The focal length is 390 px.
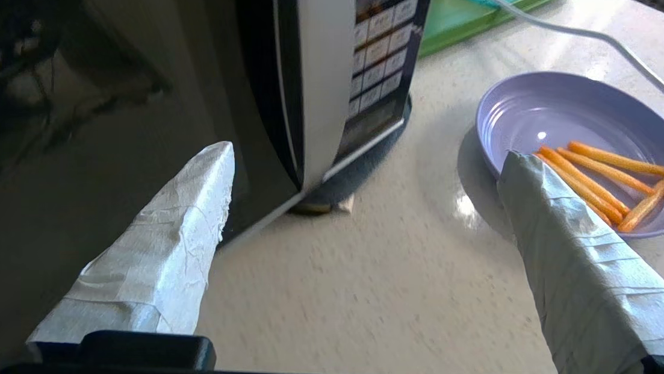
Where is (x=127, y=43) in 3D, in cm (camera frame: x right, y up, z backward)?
(-8.0, 5.6, -14.9)

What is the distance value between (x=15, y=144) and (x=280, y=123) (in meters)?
0.12

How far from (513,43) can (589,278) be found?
18.85 inches

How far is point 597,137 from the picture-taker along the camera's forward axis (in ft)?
1.32

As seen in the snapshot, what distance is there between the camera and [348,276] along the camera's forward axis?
297mm

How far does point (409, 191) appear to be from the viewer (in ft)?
1.15

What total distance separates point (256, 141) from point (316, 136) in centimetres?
3.8

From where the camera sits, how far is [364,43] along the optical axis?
0.23 m

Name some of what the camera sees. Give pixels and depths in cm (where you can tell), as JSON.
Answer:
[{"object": "lavender plate", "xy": [546, 112], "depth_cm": 41.7}, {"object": "white cable", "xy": [605, 40]}, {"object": "green board", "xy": [458, 16], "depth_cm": 46.7}]

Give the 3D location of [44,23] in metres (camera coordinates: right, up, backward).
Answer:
(-0.096, 0.054, -0.127)

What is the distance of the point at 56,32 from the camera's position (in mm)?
130

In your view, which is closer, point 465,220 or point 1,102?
point 1,102

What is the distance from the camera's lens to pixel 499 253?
1.052ft

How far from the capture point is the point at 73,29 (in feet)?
0.44

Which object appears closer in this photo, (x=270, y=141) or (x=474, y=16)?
(x=270, y=141)

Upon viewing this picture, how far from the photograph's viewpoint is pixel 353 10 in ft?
0.60

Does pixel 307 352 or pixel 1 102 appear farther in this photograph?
pixel 307 352

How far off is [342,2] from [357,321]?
20.8 centimetres
